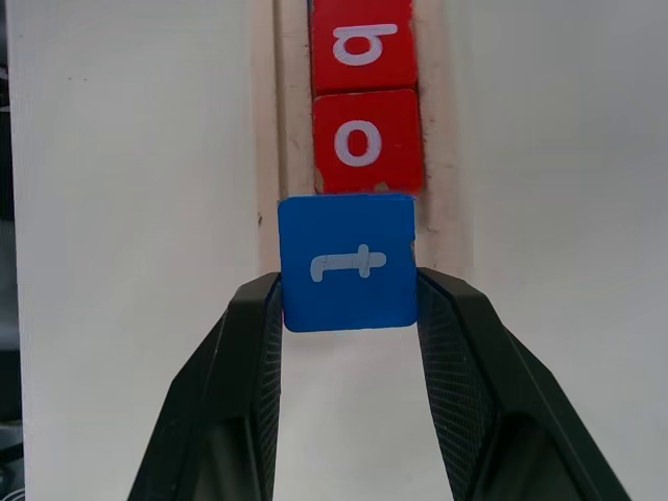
How far back from the lens is the spot at pixel (x=305, y=132)?
Answer:
135 millimeters, roughly.
Which is the more faraway one, the spot at pixel (x=257, y=89) or the spot at pixel (x=426, y=366)?
Answer:
The spot at pixel (x=257, y=89) is more distant.
I'd like to know how much farther the spot at pixel (x=448, y=252) is than the spot at pixel (x=462, y=316) from where the camera is.
Answer:
Approximately 56 millimeters.
Looking at this photo, what's the depth of the spot at pixel (x=92, y=73)?
Answer:
It's about 156 millimeters away.
distance from camera to the spot at pixel (x=406, y=77)?
Answer:
I'd say 128 millimeters.
how far the spot at pixel (x=448, y=252) from the spot at pixel (x=426, y=366)
Answer:
Best guess: 45 millimeters.
Judging from the image, how far is the spot at pixel (x=462, y=316) from the spot at pixel (x=92, y=73)?
Answer:
163 millimeters
Distance between the spot at pixel (x=257, y=89) and the spot at pixel (x=305, y=132) please
Answer:
24 millimeters or so.
